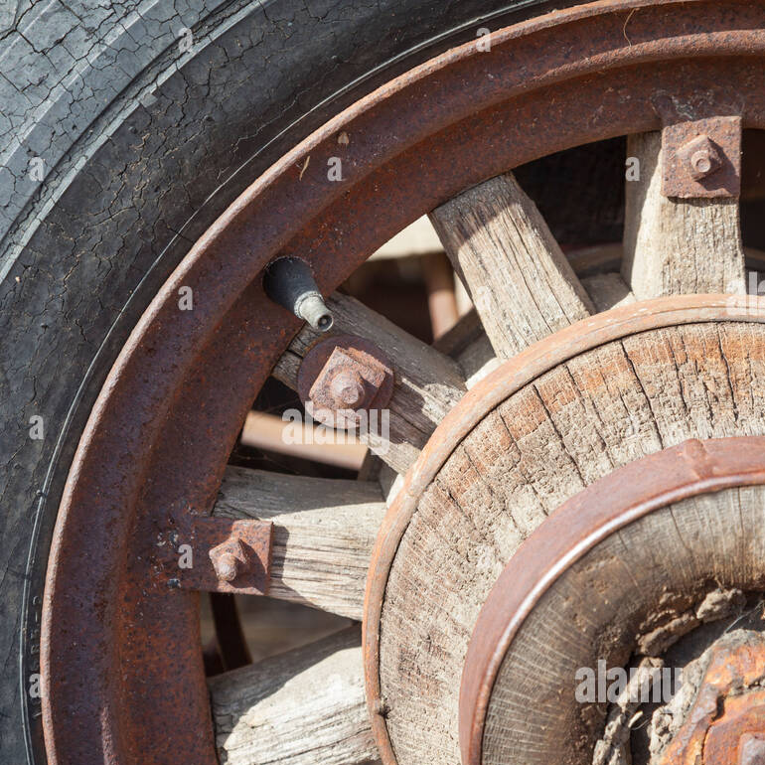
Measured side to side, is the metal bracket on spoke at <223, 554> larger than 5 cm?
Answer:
no
